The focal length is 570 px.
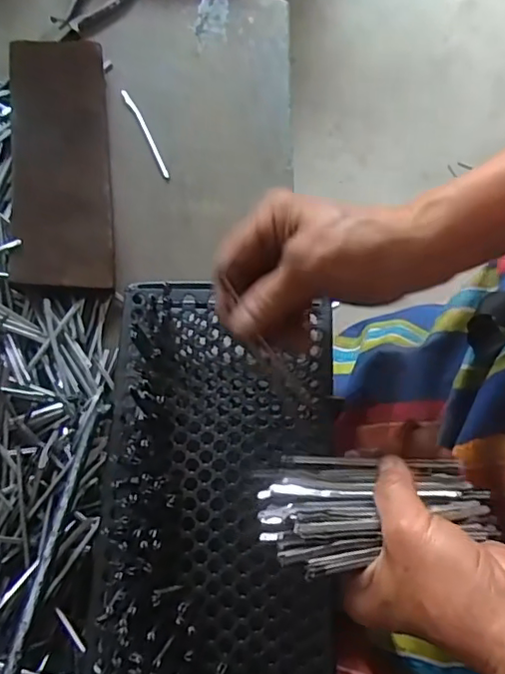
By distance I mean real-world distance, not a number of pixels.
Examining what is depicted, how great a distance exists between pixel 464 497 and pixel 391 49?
45.33 inches

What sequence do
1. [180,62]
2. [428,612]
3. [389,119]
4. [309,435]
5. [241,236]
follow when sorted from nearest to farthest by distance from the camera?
[428,612] < [241,236] < [309,435] < [180,62] < [389,119]

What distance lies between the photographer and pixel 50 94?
20.83 inches

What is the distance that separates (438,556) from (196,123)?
1.425ft

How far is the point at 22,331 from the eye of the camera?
46.4 centimetres

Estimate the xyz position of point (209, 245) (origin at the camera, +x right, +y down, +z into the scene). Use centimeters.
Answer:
(-3.8, -8.2, 50.6)

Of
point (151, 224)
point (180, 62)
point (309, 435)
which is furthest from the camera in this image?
point (180, 62)

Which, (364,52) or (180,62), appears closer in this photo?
(180,62)

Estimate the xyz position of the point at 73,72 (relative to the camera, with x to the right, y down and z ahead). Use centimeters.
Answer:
(-17.0, -25.1, 53.9)

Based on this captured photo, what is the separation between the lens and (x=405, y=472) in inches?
12.19

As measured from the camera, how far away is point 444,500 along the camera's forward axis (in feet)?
1.046

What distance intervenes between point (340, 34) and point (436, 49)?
0.210 m

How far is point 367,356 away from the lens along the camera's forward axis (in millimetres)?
461

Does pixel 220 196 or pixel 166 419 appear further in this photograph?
pixel 220 196

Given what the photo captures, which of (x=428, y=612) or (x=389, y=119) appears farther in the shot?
(x=389, y=119)

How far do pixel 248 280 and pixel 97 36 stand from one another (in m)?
0.395

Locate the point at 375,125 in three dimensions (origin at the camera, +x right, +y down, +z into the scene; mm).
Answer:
(248, -425, 1139)

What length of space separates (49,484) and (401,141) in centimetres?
97.6

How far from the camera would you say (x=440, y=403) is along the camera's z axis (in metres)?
0.426

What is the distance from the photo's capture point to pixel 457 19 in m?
1.224

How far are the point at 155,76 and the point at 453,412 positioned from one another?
41.9 cm

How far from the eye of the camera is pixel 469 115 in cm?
116.5

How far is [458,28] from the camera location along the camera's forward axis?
1.221m
